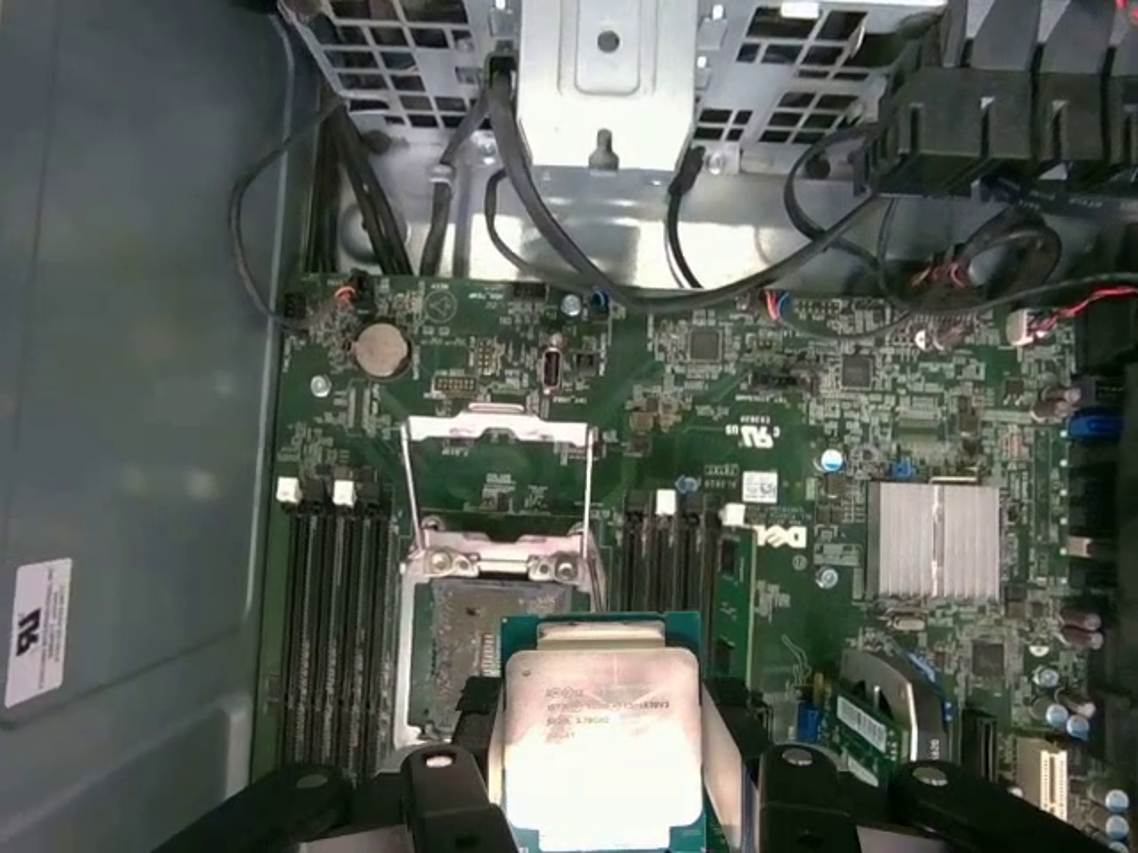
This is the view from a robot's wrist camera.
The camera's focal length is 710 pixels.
Hooking the silver heatsink and towing it rightward across the picture would take it which way, toward the centre or away from the centre?
Options: away from the centre | toward the centre
away from the centre

Because of the silver heatsink, which side of the frame is the risky lane, right or left?
Options: left | right
right

